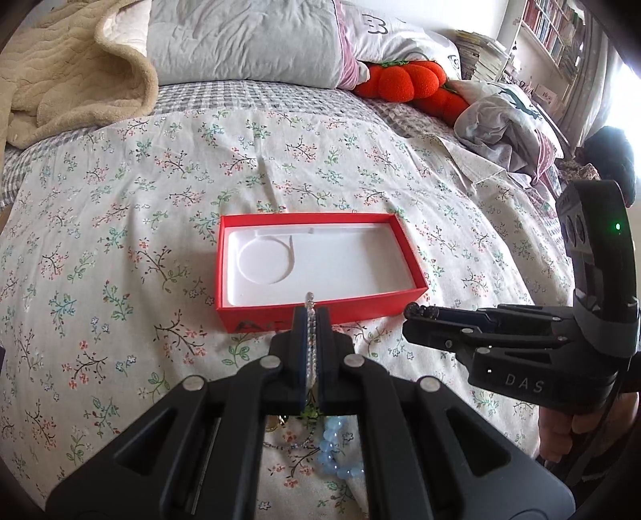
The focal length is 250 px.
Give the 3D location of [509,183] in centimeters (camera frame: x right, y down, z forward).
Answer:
(49.8, -17.2, 44.6)

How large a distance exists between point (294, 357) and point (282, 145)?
38.8cm

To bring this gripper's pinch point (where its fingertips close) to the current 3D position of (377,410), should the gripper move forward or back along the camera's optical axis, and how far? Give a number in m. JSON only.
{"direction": "back", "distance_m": 0.078}

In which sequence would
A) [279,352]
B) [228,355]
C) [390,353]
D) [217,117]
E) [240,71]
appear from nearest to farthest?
[279,352], [228,355], [390,353], [217,117], [240,71]

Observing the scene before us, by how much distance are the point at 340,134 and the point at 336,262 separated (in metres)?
0.308

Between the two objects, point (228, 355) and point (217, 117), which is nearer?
point (228, 355)

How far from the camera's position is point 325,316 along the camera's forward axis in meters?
0.107

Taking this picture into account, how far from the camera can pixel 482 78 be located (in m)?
0.745

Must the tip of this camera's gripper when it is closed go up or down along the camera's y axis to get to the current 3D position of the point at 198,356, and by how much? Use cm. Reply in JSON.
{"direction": "down", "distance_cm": 5.3}

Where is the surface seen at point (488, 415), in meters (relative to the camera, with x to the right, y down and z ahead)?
(0.202, 0.186, 0.176)

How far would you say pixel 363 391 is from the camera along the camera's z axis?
0.061m

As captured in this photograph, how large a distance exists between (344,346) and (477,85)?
3.379 ft

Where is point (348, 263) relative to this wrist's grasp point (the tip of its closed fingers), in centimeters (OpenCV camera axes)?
(3.7, -2.5, 10.0)

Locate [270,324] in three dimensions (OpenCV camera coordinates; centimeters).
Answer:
(-3.3, 6.1, 20.0)

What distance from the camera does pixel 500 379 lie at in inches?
2.78

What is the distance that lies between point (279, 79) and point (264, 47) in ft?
0.409

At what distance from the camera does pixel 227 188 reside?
0.325 metres

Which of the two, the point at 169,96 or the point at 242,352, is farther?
the point at 169,96

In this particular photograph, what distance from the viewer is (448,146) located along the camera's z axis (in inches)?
19.15

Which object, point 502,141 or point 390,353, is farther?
point 502,141

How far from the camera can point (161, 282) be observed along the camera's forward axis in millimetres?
211

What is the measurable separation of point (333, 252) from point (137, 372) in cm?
21.8

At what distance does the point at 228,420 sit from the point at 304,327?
53 millimetres

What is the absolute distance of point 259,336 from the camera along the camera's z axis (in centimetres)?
20.8

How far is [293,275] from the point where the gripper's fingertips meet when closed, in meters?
0.088

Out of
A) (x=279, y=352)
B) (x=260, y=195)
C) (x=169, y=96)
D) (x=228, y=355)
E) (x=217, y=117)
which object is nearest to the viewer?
(x=279, y=352)

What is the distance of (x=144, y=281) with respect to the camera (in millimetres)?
203
